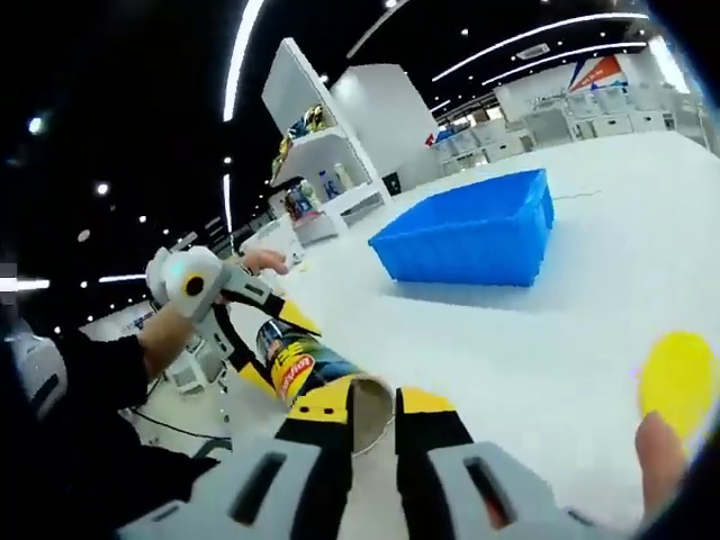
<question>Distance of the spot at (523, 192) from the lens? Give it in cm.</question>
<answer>Roughly 26.8 cm.</answer>
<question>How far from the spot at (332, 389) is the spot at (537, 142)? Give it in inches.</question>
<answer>It comes to 97.9 in.</answer>
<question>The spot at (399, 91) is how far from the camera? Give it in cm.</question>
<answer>That's 273.2 cm.</answer>
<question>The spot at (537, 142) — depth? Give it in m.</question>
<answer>Looks like 1.575 m.</answer>
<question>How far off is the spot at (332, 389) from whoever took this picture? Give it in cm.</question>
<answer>Close to 9.5 cm.</answer>
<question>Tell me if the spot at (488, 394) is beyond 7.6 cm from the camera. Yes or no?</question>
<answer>yes</answer>
